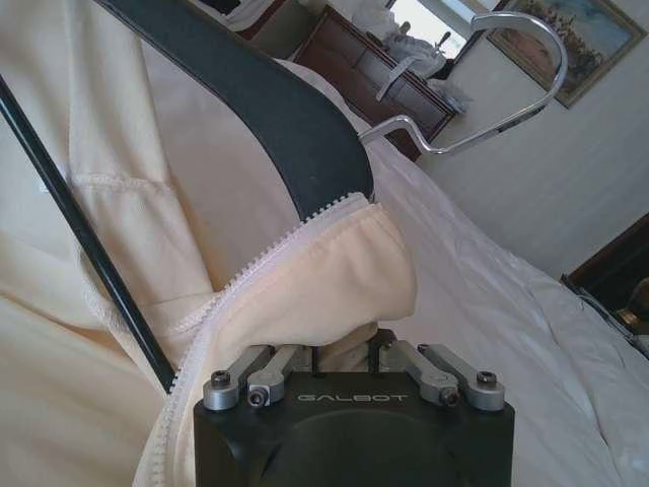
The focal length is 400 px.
How do the point at (x=304, y=149) and the point at (x=249, y=244) compare, which is closer to the camera?
Answer:
The point at (x=304, y=149).
Camera distance of the point at (x=457, y=74) (feet)? Say it as you would aloud.
Answer:
Ten feet.
Need the farther of the point at (x=268, y=224) and the point at (x=547, y=175) from the camera.
Answer:
The point at (x=547, y=175).
